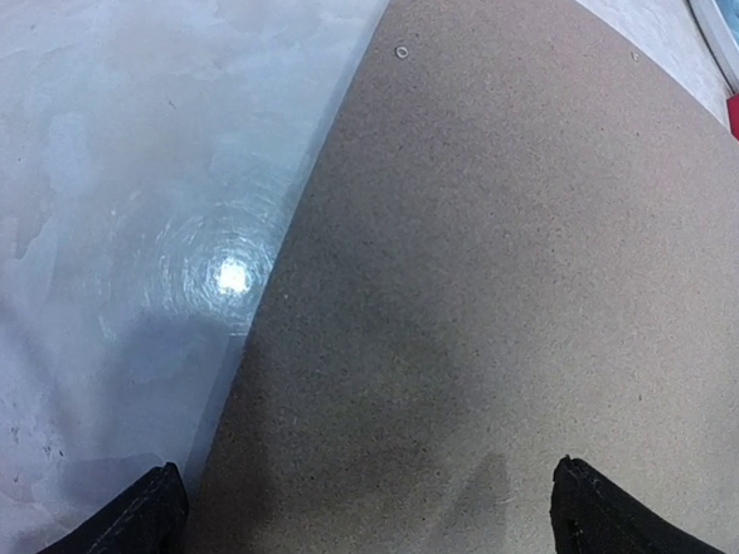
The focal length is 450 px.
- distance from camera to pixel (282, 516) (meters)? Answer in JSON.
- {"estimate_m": 0.10}
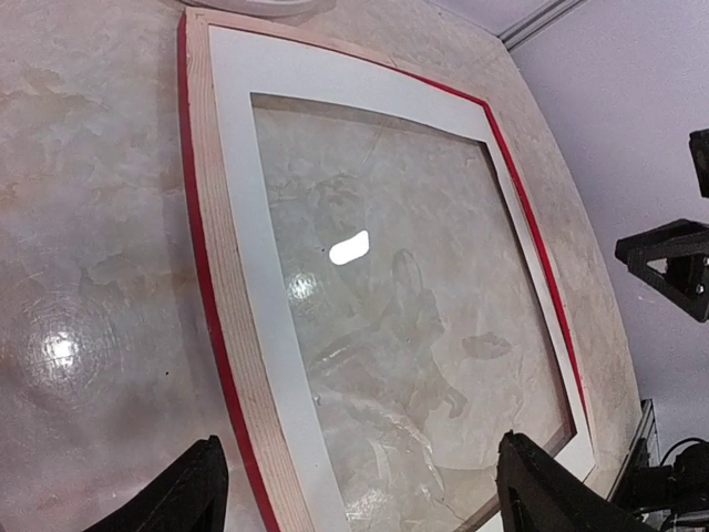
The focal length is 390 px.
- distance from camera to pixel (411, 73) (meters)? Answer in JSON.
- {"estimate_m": 0.31}
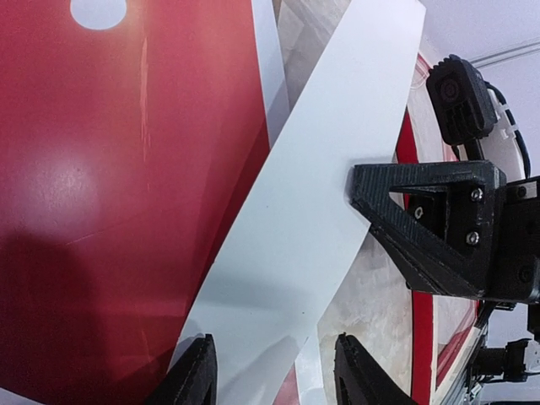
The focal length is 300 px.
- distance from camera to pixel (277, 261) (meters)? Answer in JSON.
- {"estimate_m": 0.10}
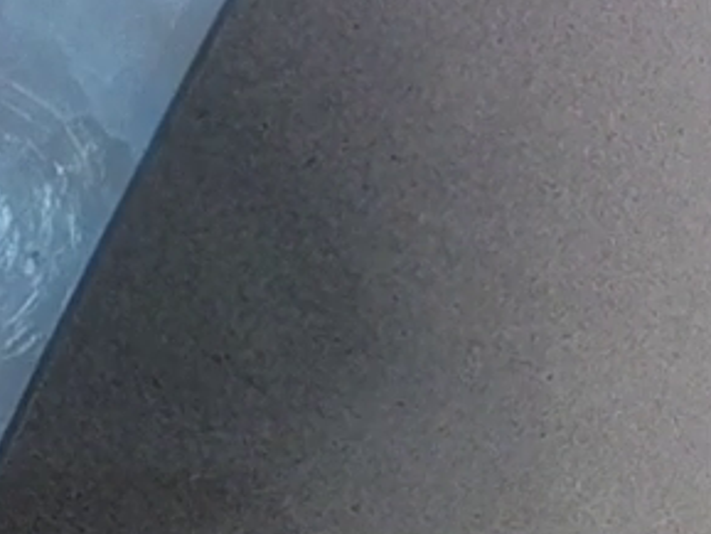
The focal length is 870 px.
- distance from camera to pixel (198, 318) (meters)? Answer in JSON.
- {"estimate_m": 0.12}
